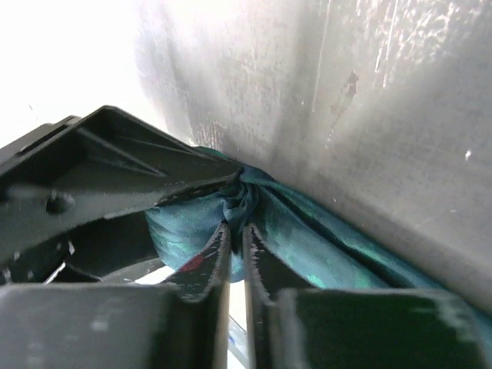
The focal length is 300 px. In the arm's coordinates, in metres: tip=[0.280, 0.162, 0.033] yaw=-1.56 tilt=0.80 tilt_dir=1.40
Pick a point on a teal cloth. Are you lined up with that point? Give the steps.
Teal cloth: pixel (325, 250)
Spot straight below the gripper: (238, 227)
Error right in the image ~ 0.040 m
Error up in the image ~ 0.010 m (measured in the arm's xy plane; from this camera angle, the point appears below the landing spot)
Image right, in the arm's axes = (cos(yaw), sin(yaw)) = (cos(-1.56), sin(-1.56)) = (0.011, -1.000)
Image up, in the arm's axes = (-sin(yaw), cos(yaw)) = (1.000, 0.011)
Move = error right * image right + error up * image up = 0.040 * (0.011, -1.000) + 0.010 * (1.000, 0.011) = (0.010, -0.040) m
Target = tip + move = (0.280, 0.162) + (0.010, -0.040) = (0.290, 0.122) m
Length of the move = sqrt(0.010**2 + (-0.040)**2) = 0.041 m
Lined up (within 0.02 m)? 0.041 >= 0.02, so no
